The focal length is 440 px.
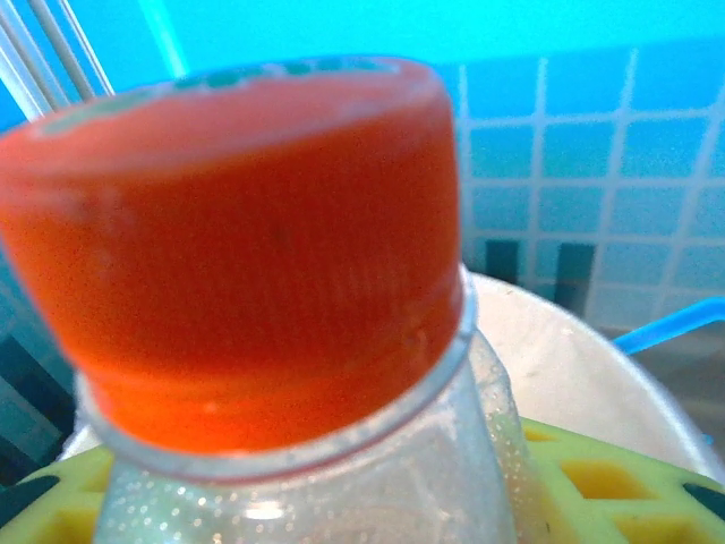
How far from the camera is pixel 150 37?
26.6cm

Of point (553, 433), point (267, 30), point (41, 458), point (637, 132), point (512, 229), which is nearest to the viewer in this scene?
point (553, 433)

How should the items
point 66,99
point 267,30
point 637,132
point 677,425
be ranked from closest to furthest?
point 677,425 → point 637,132 → point 267,30 → point 66,99

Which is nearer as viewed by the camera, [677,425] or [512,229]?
[677,425]

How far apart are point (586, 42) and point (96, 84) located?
296 millimetres

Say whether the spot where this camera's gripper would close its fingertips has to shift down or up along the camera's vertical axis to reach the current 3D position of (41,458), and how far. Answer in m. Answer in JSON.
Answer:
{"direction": "down", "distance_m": 0.098}

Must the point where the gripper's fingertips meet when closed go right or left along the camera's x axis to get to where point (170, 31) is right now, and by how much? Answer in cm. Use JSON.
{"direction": "left", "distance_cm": 11.5}

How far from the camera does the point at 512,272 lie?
28.7 cm

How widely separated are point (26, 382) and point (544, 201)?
0.35 metres

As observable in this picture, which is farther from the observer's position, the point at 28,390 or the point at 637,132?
the point at 28,390

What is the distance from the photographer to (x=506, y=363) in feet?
0.86

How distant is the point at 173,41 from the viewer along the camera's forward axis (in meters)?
0.26

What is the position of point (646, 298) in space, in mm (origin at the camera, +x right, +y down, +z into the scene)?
(173, 17, 266)

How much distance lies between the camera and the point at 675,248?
24.1 centimetres

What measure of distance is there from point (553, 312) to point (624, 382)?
0.05 m

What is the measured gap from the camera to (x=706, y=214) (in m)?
0.22

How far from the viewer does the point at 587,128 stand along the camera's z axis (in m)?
0.22

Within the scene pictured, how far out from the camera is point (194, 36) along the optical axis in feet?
0.84

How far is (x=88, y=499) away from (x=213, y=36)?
10.24 inches

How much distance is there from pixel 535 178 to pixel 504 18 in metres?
0.08

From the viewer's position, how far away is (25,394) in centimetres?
29.6

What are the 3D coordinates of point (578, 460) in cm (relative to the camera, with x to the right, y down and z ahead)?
(3.4, 3.0, 6.9)

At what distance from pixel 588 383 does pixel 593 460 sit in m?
0.15

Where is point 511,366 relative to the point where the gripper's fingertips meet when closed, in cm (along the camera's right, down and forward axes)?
(8.7, 2.2, 16.7)

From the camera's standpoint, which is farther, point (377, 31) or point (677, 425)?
point (377, 31)

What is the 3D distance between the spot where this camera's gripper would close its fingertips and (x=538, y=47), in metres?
0.20

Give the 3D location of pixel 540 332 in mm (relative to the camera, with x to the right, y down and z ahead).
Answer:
(91, 31, 225)
